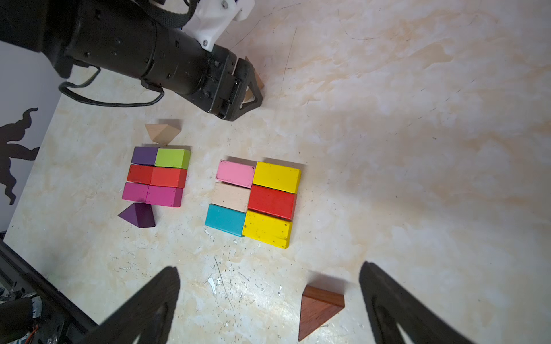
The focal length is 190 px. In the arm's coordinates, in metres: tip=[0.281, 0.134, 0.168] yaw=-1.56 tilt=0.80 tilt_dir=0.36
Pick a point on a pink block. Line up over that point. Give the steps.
Pink block: pixel (236, 173)
Spot straight below the gripper: (312, 245)
Error right in the picture ~ -0.101 m
Error up in the picture ~ 0.088 m
Picture right, in the arm's axes = (cos(yaw), sin(yaw)) = (cos(-1.56), sin(-1.56)) = (0.011, -1.000)
Picture up, in the arm's axes = (-sin(yaw), cos(yaw)) = (1.000, 0.011)
Move = error right * picture right + error up * picture up = -0.101 * (0.011, -1.000) + 0.088 * (1.000, 0.011) = (0.087, 0.102) m
New position = tip + move = (0.281, 0.134) + (0.087, 0.102) = (0.368, 0.236) m
Distance to move = sqrt(0.087**2 + 0.102**2) = 0.134 m
Lined up before the move (within 0.02 m)? 0.134 >= 0.02, so no
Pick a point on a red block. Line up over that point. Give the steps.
Red block: pixel (274, 202)
Spot straight below the gripper: (312, 245)
Error right in the picture ~ -0.043 m
Error up in the picture ~ 0.048 m
Picture right, in the arm's axes = (cos(yaw), sin(yaw)) = (cos(-1.56), sin(-1.56)) = (0.011, -1.000)
Picture up, in the arm's axes = (-sin(yaw), cos(yaw)) = (1.000, 0.011)
Move = error right * picture right + error up * picture up = -0.043 * (0.011, -1.000) + 0.048 * (1.000, 0.011) = (0.048, 0.044) m
New position = tip + move = (0.281, 0.134) + (0.048, 0.044) = (0.329, 0.178) m
Distance to move = sqrt(0.048**2 + 0.044**2) = 0.065 m
Lined up before the move (within 0.02 m)? 0.065 >= 0.02, so no
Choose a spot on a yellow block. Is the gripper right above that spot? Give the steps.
Yellow block: pixel (276, 177)
Spot straight below the gripper: (312, 245)
Error right in the picture ~ -0.041 m
Error up in the picture ~ 0.079 m
Picture right, in the arm's axes = (cos(yaw), sin(yaw)) = (cos(-1.56), sin(-1.56)) = (0.011, -1.000)
Picture up, in the arm's axes = (-sin(yaw), cos(yaw)) = (1.000, 0.011)
Move = error right * picture right + error up * picture up = -0.041 * (0.011, -1.000) + 0.079 * (1.000, 0.011) = (0.079, 0.042) m
New position = tip + move = (0.281, 0.134) + (0.079, 0.042) = (0.360, 0.176) m
Distance to move = sqrt(0.079**2 + 0.042**2) = 0.089 m
Lined up (within 0.02 m)? 0.089 >= 0.02, so no
